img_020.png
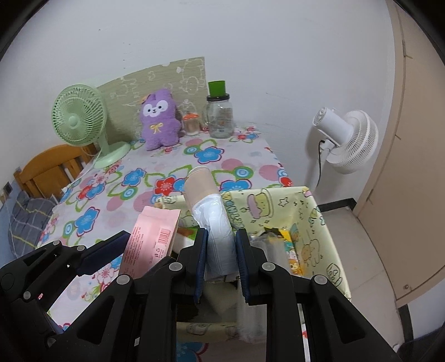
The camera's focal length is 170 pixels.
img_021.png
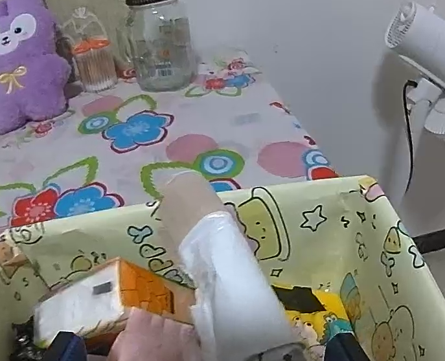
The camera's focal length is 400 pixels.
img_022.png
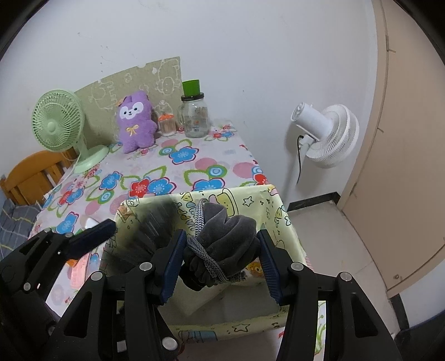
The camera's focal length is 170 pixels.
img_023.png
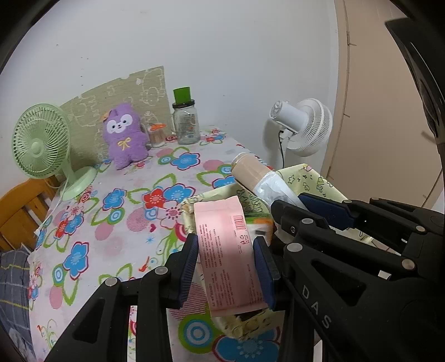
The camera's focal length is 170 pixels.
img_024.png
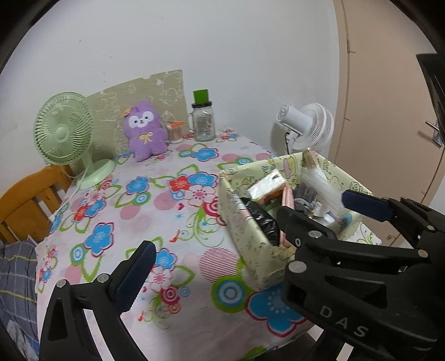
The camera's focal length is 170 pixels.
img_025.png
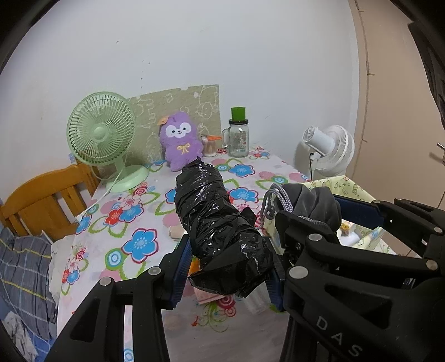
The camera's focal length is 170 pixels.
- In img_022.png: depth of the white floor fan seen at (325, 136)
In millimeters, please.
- 543 millimetres
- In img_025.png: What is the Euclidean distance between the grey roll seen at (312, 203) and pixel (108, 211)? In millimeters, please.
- 491 millimetres
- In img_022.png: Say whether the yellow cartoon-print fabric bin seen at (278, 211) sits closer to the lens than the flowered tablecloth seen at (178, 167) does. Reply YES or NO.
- YES
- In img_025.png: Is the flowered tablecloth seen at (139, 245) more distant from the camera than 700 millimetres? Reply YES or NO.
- NO
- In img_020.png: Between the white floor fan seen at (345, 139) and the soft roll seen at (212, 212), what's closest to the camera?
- The soft roll
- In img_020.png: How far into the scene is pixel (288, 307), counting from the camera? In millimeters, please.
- 51 millimetres
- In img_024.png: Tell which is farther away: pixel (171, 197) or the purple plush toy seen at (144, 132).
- The purple plush toy seen at (144, 132)
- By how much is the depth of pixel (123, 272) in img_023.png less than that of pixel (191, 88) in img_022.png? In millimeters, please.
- 210 millimetres
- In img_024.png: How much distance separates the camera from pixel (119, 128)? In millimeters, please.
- 542 millimetres
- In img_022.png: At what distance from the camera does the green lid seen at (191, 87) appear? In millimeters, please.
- 434 millimetres
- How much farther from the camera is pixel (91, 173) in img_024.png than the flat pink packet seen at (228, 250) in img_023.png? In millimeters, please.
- 342 millimetres
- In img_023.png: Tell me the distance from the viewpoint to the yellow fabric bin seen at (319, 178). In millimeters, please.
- 214 millimetres
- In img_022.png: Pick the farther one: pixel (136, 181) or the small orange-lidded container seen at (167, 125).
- The small orange-lidded container seen at (167, 125)
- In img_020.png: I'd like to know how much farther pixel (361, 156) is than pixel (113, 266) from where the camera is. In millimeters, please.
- 204 millimetres
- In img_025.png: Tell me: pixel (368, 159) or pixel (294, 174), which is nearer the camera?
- Pixel (294, 174)
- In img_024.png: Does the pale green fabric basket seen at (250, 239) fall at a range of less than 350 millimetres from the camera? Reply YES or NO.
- YES
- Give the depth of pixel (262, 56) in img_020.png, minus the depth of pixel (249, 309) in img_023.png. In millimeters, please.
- 379 millimetres
